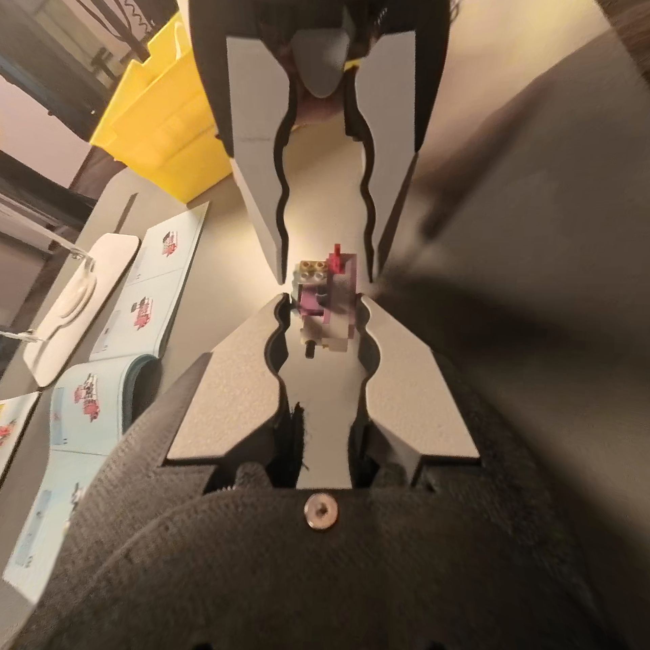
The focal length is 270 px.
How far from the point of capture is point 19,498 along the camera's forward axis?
0.273 meters

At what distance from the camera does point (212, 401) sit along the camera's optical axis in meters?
0.076

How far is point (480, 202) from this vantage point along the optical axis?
0.544 feet

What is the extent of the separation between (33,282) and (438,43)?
14.504ft

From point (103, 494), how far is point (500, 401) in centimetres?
14.2

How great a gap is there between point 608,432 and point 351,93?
6.69 inches

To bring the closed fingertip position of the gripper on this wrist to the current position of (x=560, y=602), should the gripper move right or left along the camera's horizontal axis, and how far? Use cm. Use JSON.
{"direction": "right", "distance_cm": 3.5}

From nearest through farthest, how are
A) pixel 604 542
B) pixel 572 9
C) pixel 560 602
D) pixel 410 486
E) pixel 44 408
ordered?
1. pixel 560 602
2. pixel 410 486
3. pixel 604 542
4. pixel 572 9
5. pixel 44 408

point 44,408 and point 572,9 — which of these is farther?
point 44,408

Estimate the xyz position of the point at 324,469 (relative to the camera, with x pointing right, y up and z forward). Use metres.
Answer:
(0.000, -0.078, 0.148)

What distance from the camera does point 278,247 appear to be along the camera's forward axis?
0.139 m

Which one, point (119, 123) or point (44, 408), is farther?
point (44, 408)

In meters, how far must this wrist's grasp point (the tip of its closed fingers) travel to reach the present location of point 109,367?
0.223

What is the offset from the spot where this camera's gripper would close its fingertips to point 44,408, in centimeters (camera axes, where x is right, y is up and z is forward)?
(-33.3, -11.4, 17.1)

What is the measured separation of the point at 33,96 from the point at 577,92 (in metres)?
2.905

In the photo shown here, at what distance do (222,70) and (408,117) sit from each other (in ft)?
0.259

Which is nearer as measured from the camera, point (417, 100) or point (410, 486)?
point (410, 486)

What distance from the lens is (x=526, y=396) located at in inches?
4.73

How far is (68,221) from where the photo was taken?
2.339 m

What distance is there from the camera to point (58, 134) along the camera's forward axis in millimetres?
3556

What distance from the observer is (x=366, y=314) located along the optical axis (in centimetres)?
12.0

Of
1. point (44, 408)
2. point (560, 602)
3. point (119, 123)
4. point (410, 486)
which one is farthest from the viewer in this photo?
point (44, 408)

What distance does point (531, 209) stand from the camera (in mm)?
150

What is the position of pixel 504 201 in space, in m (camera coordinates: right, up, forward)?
(0.105, 0.072, 0.159)

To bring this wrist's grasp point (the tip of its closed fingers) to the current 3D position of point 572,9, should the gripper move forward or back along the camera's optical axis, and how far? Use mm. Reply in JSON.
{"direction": "forward", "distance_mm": 36}

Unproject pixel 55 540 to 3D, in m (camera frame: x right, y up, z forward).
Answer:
(-0.222, -0.178, 0.224)

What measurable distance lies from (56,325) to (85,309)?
61 mm
